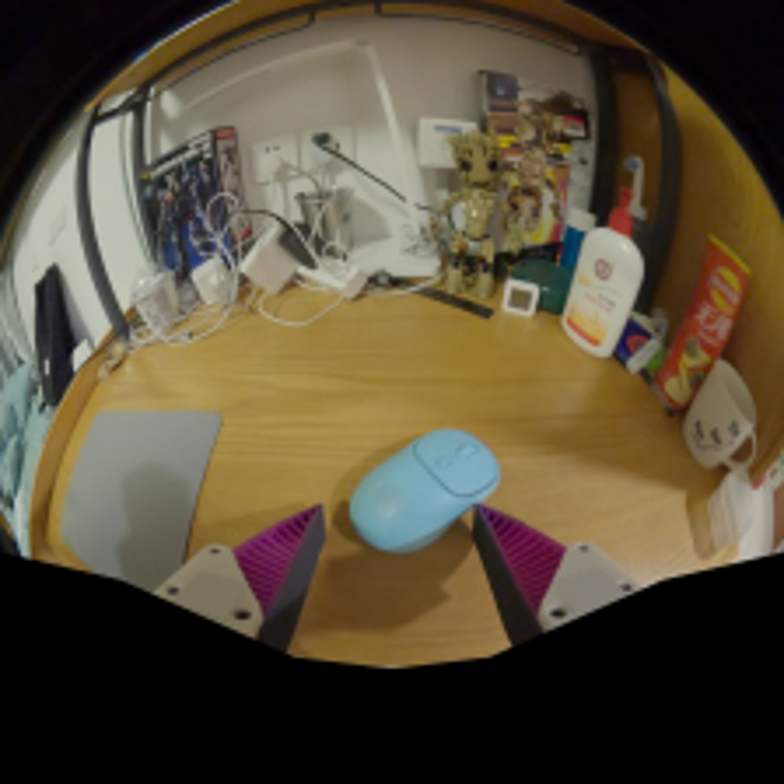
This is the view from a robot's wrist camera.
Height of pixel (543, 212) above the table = 4.3 inches
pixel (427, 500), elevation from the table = 1.8 inches
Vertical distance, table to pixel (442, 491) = 1.8 inches
